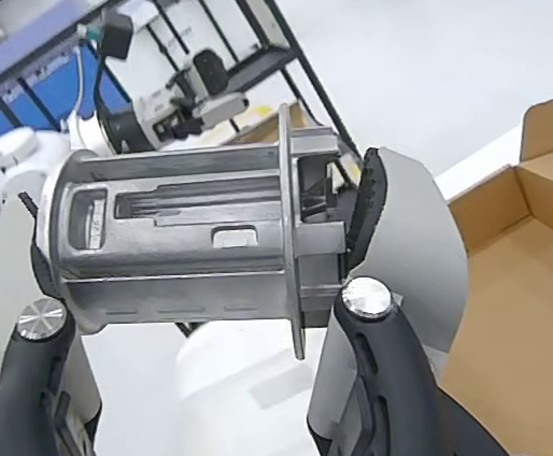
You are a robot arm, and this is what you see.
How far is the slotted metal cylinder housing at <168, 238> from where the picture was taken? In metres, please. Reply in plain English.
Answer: Seen from the camera, the slotted metal cylinder housing at <168, 238> lies at a depth of 0.108 meters.
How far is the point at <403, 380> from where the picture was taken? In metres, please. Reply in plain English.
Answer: Seen from the camera, the point at <403, 380> lies at a depth of 0.081 meters.
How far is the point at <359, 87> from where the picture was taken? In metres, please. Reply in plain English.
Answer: Seen from the camera, the point at <359, 87> lies at a depth of 2.748 meters.
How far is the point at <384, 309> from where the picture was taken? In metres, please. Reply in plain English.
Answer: Seen from the camera, the point at <384, 309> lies at a depth of 0.090 meters.
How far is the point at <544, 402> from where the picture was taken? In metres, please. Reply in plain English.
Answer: Seen from the camera, the point at <544, 402> lies at a depth of 0.405 meters.
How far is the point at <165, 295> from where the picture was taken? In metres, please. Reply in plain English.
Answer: Seen from the camera, the point at <165, 295> lies at a depth of 0.112 meters.
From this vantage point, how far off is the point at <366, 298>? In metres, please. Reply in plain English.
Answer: From the viewpoint of this photo, the point at <366, 298> is 0.092 meters away.
